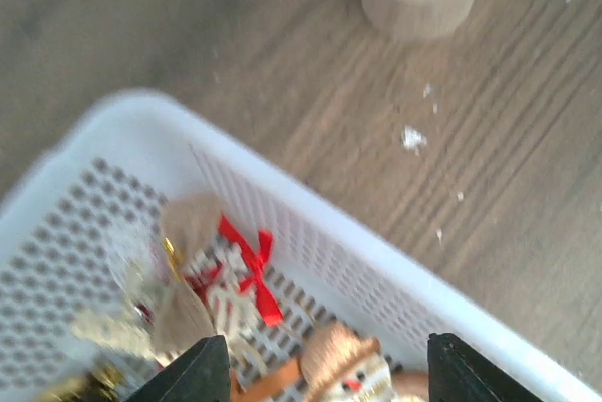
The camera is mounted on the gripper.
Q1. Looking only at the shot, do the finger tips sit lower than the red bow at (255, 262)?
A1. yes

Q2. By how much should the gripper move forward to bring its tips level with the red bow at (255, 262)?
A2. 17.6cm

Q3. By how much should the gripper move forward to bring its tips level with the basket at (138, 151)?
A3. 16.4cm

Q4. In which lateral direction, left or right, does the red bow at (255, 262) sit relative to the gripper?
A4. left

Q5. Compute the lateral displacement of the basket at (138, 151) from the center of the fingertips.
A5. 11.6cm left

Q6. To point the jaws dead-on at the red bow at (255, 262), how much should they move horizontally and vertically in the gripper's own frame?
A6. 5.2cm left, then 8.1cm down

